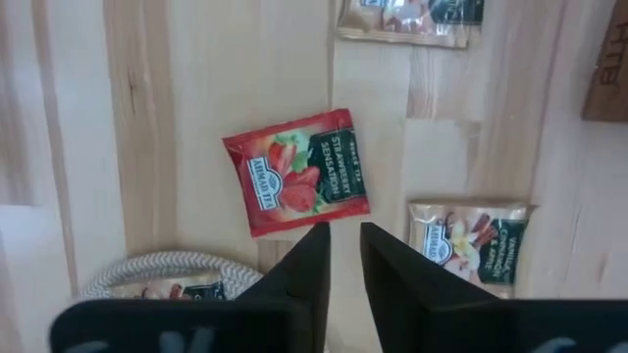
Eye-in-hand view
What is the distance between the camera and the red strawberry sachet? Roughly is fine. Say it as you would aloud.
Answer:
Seven inches.
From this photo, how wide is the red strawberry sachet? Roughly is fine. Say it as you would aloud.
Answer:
Three inches.
